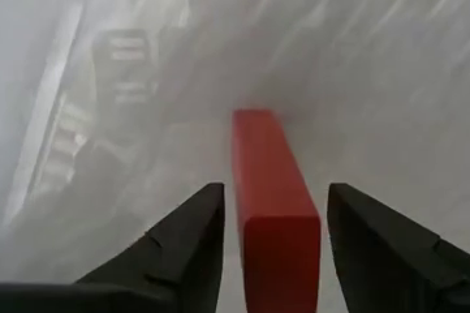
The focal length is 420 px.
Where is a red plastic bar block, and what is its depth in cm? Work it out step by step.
Pixel: (275, 218)
Endpoints: (238, 217), (316, 209)
Apparent span = √((316 − 238)² + (217 − 209)²) = 78 px
Real span ≈ 1.6 cm
Depth = focal length × real span / apparent span = 420 × 1.6 / 78 = 8.6 cm
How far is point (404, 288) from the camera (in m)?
0.07
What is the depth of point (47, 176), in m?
0.16
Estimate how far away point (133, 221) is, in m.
0.17
